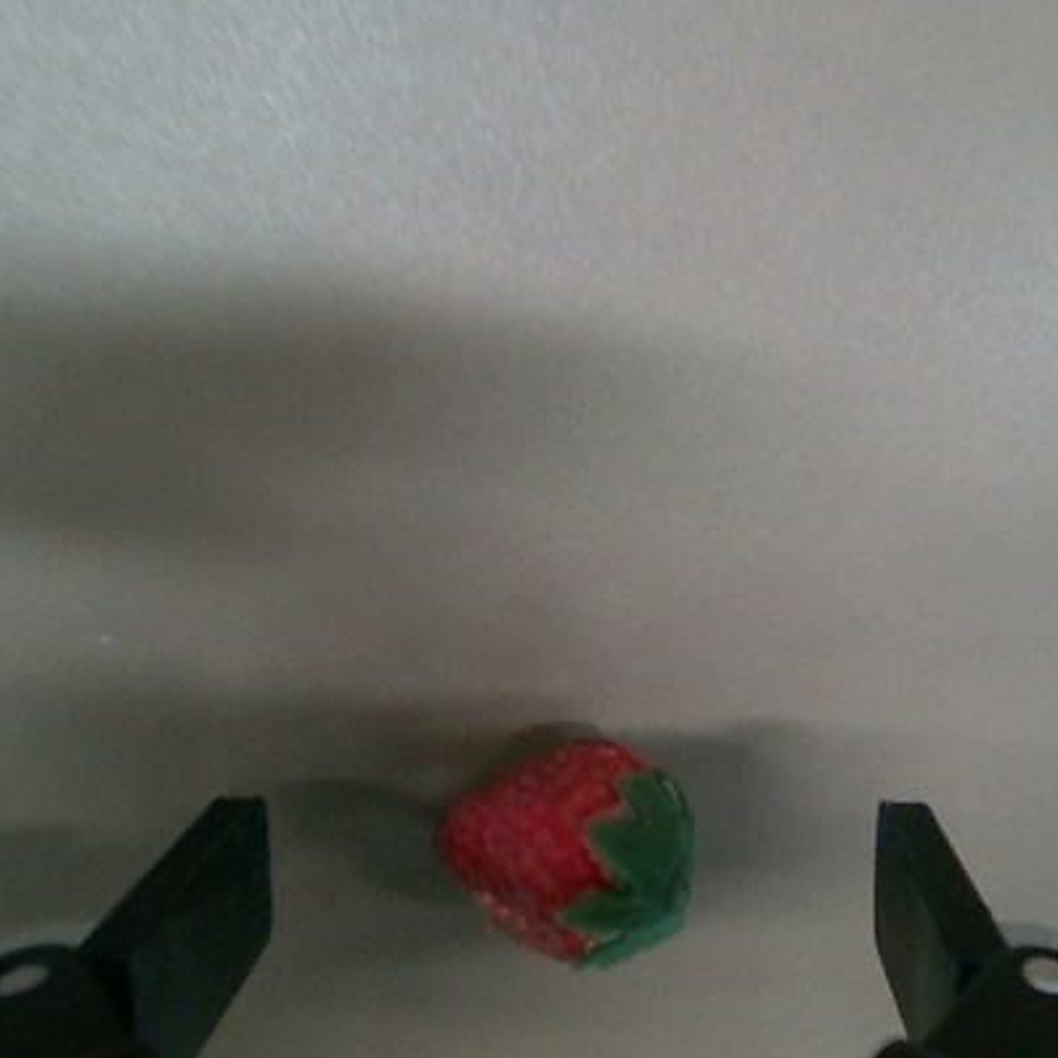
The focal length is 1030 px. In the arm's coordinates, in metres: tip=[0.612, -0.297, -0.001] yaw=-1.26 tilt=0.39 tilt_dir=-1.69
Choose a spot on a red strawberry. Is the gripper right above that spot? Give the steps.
Red strawberry: pixel (568, 849)
Where the gripper would land: (574, 824)
Offset right in the picture ≈ -0.006 m
Offset up in the picture ≈ 0.008 m, ignoring height (the point only appears below the landing spot because of the viewpoint)
Picture right, in the arm's axes = (cos(yaw), sin(yaw)) = (cos(-1.26), sin(-1.26)) = (0.306, -0.952)
Picture up, in the arm's axes = (-sin(yaw), cos(yaw)) = (0.952, 0.306)
Move = offset right × picture right + offset up × picture up = -0.006 × (0.306, -0.952) + 0.008 × (0.952, 0.306) = (0.006, 0.008) m
Goal = tip + move = (0.612, -0.297) + (0.006, 0.008) = (0.618, -0.289) m
Length of the move = √(0.006² + 0.008²) = 0.010 m
Lined up (within 0.02 m)? 0.010 < 0.02, so yes
